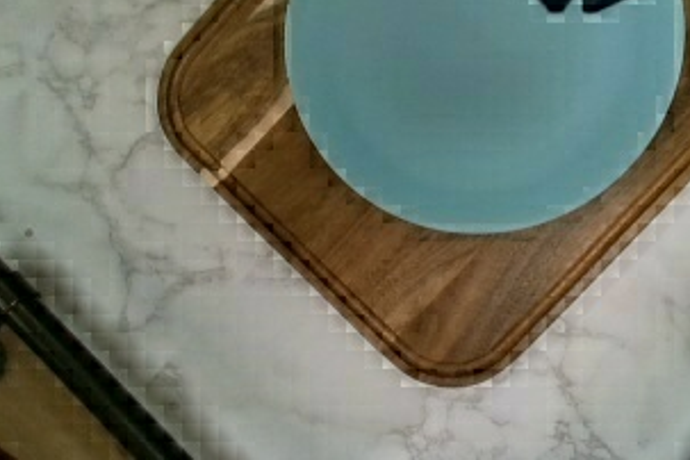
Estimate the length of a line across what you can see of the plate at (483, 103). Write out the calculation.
Actual span ≈ 24.6 cm
Edge pixels: (286, 25), (653, 134)
Span in the image = √((653 − 286)² + (134 − 25)²) = 383 px
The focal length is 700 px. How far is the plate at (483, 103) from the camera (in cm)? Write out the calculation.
Depth = focal length × actual span ÷ span in the image = 700 × 24.6 ÷ 383 = 45.0 cm
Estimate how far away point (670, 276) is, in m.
0.46
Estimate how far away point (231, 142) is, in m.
0.49
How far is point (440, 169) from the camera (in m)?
0.46
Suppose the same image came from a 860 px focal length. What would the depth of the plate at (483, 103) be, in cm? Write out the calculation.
Depth = focal length × actual span ÷ span in the image = 860 × 24.6 ÷ 383 = 55.2 cm
